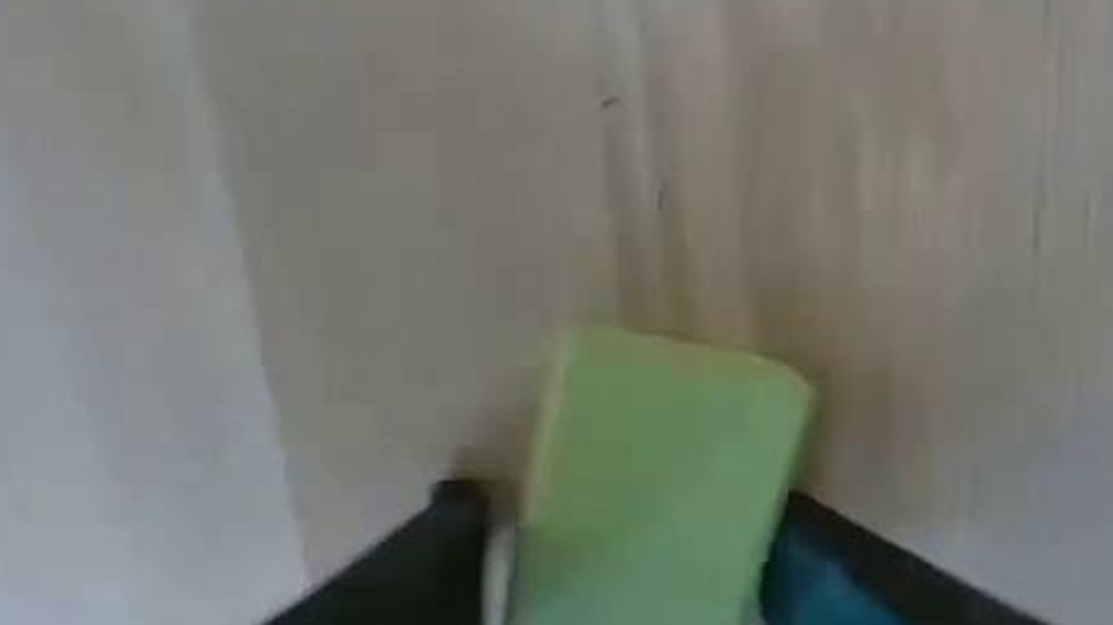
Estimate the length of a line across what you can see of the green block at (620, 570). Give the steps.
Actual size ≈ 2.5 cm
Edge pixels: (518, 548), (749, 598)
Apparent size = √((749 - 518)² + (598 - 548)²) = 236 px
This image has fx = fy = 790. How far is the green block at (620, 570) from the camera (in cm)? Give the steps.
Distance = focal length × actual size / apparent size = 790 × 2.5 / 236 = 8.4 cm
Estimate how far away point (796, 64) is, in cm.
7.6
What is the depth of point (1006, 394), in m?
0.086
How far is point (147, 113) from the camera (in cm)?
7.6
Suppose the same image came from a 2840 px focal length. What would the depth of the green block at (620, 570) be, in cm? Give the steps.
Distance = focal length × actual size / apparent size = 2840 × 2.5 / 236 = 30.1 cm
